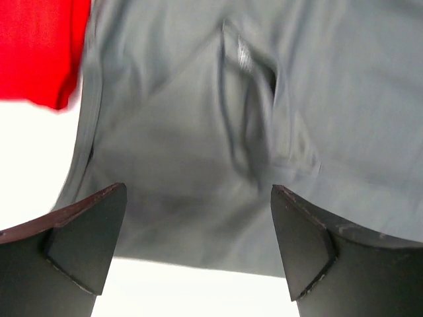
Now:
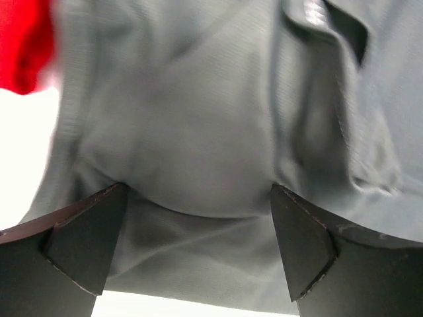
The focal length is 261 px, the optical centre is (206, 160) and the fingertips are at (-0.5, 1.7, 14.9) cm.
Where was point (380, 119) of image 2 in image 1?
[298, 118]
